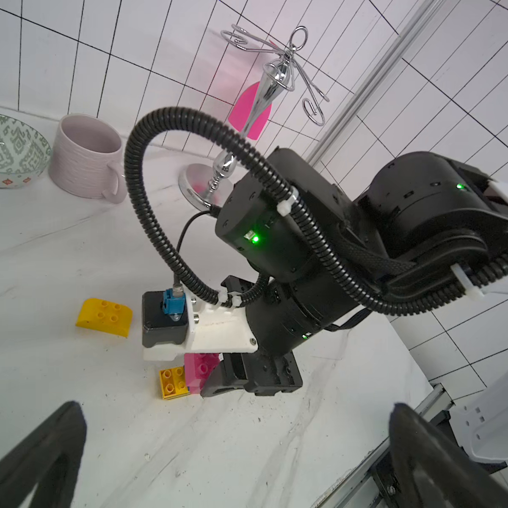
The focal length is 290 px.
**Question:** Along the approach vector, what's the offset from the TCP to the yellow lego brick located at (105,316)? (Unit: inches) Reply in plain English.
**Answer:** 8.8 inches more.

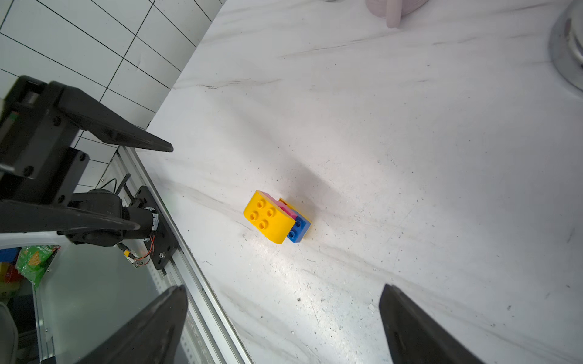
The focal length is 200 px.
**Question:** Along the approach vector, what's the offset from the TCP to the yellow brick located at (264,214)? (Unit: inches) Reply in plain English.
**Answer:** 5.3 inches more.

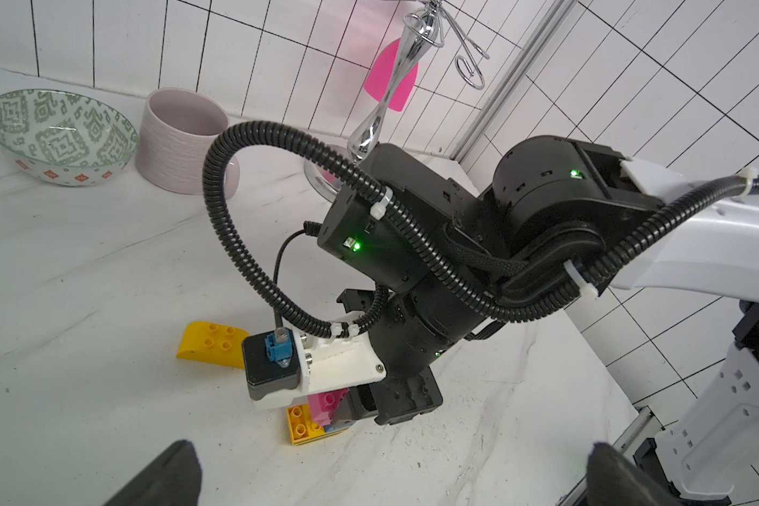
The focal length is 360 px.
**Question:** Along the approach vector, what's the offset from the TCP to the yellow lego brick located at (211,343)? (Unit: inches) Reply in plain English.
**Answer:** 8.4 inches more.

